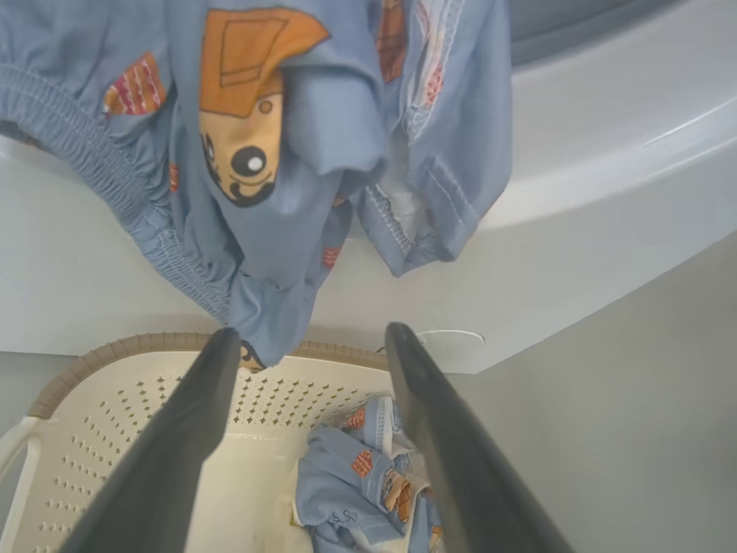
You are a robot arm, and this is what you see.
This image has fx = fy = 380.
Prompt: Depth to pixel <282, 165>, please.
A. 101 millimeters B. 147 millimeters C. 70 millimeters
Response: A. 101 millimeters

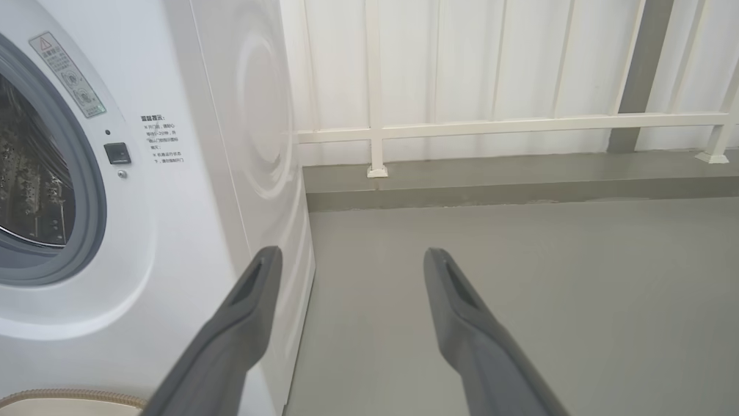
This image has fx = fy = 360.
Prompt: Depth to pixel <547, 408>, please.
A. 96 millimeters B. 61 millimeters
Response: B. 61 millimeters

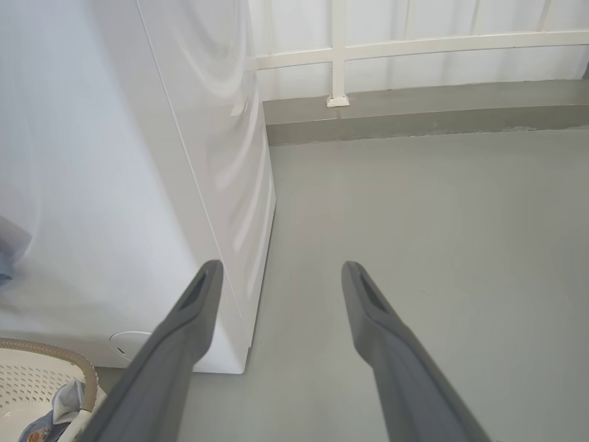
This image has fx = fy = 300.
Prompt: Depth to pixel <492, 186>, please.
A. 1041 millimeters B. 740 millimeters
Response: B. 740 millimeters

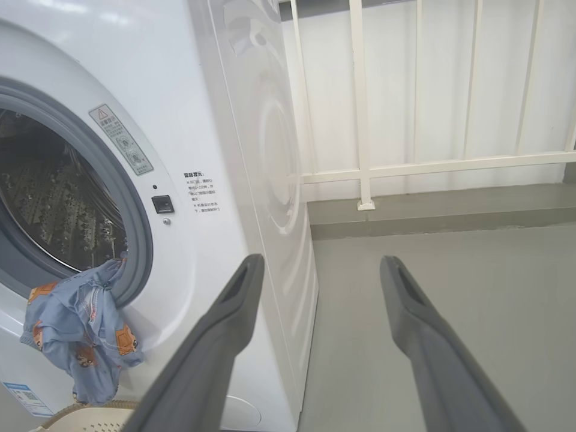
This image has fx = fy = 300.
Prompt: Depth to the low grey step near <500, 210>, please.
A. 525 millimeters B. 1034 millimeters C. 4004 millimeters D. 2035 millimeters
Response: B. 1034 millimeters

